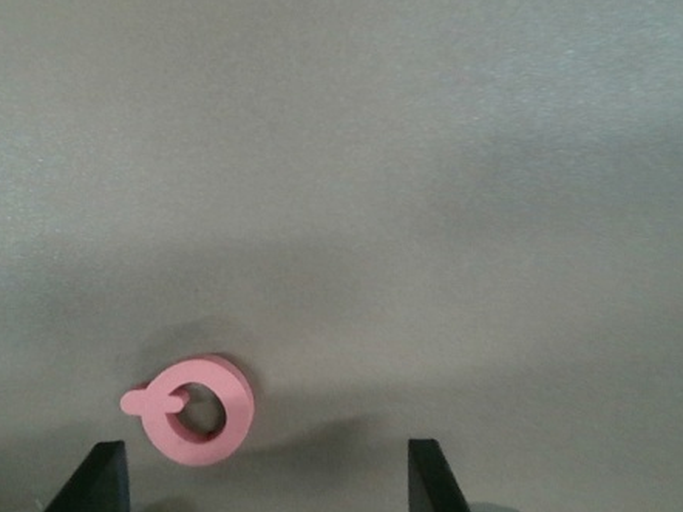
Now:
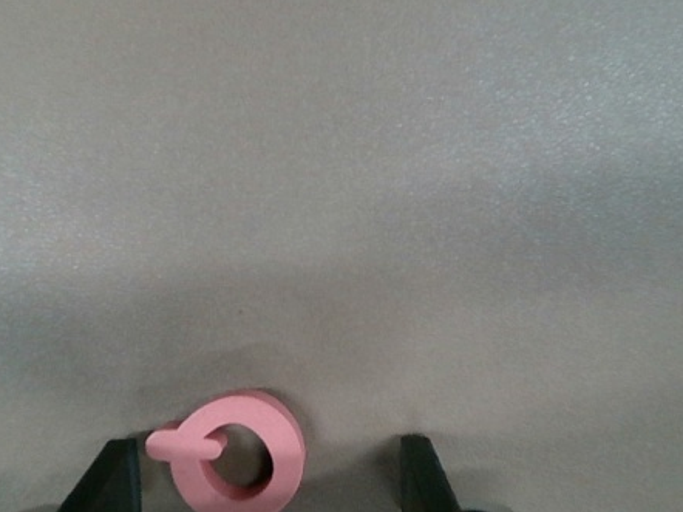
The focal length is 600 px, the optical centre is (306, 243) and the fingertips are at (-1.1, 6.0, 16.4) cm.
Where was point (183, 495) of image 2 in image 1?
[153, 442]
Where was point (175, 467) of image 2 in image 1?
[145, 420]
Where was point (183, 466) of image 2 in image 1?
[152, 419]
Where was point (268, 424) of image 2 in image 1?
[221, 383]
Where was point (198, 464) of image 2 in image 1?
[164, 417]
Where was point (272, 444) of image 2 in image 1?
[225, 399]
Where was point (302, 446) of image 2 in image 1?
[250, 400]
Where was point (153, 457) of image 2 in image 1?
[128, 412]
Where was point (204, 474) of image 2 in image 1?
[170, 424]
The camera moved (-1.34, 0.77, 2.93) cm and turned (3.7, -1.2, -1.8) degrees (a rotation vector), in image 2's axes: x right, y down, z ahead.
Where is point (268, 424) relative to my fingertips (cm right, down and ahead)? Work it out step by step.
In image 1: (221, 383)
Lens distortion: small
Without the rotation = (221, 383) rotated by (-3.7, 1.2, 1.8) degrees = (227, 421)
Parallax in x = 227 - 268 = -41 px
Pixels from centre = 227 - 306 = -79 px
Depth = (focal length * move right - pixels from centre * move ahead) / parallax = (600 * (-1.34) - (-79) * 2.93) / (-41) = (-804 - (-231.47)) / (-41) = -572.53 / (-41) = 14.0 cm
Right of the camera = (x - centre x) * depth / focal length = (268 - 306) * 14.0 / 600 = -0.9 cm
Down from the camera = (y - centre y) * depth / focal length = (424 - 243) * 14.0 / 600 = 4.2 cm
Offset = (right, down, depth) - fingertips = (-0.9, 4.2, 14.0) - (-1.1, 6.0, 16.4) = (0.2, -1.8, -2.4) cm
Would closing now pinch that exact spot? no
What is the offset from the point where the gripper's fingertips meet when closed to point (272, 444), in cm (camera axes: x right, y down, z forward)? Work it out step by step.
In image 1: (225, 399)
Lens distortion: small
Without the rotation = (225, 399) rotated by (-3.7, 1.2, 1.8) degrees = (231, 438)
Parallax in x = 231 - 272 = -41 px
Pixels from centre = 231 - 306 = -75 px
Depth = (focal length * move right - pixels from centre * move ahead) / parallax = (600 * (-1.34) - (-75) * 2.93) / (-41) = (-804 - (-219.75)) / (-41) = -584.25 / (-41) = 14.2 cm
Right of the camera = (x - centre x) * depth / focal length = (272 - 306) * 14.2 / 600 = -0.8 cm
Down from the camera = (y - centre y) * depth / focal length = (444 - 243) * 14.2 / 600 = 4.8 cm
Offset = (right, down, depth) - fingertips = (-0.8, 4.8, 14.2) - (-1.1, 6.0, 16.4) = (0.3, -1.2, -2.2) cm
Would closing now pinch that exact spot? maybe
